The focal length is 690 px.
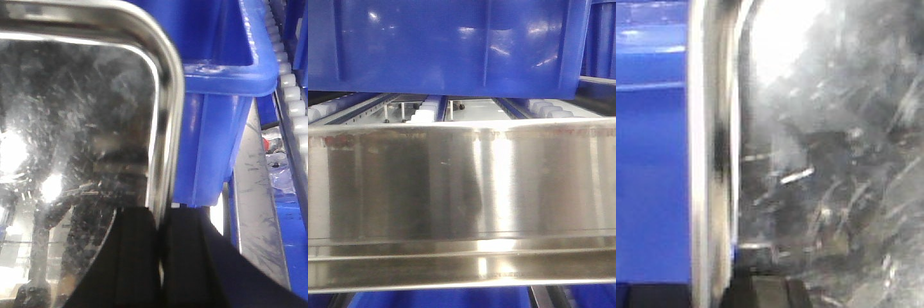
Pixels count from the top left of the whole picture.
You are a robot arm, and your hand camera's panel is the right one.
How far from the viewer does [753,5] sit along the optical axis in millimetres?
129

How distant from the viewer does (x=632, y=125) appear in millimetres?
230

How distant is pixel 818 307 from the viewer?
14.6 centimetres

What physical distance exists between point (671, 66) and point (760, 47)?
76mm

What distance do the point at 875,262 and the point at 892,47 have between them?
0.145 ft

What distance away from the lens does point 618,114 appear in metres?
0.225

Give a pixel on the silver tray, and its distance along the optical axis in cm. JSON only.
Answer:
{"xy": [896, 99], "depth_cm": 14.1}

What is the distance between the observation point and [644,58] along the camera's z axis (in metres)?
0.199

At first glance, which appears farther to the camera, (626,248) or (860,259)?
(626,248)

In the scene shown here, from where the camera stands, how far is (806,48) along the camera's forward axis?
132 millimetres

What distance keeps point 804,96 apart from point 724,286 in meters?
0.043

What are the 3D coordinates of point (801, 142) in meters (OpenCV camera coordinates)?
(0.006, -0.002, 0.137)

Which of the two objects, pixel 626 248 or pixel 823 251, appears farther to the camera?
pixel 626 248

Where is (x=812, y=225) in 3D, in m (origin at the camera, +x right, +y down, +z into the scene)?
(0.008, 0.014, 0.141)

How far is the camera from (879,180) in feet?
0.471

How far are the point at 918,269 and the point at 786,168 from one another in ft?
0.122

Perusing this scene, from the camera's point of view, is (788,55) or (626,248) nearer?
(788,55)

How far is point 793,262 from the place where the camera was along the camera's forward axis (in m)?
0.142
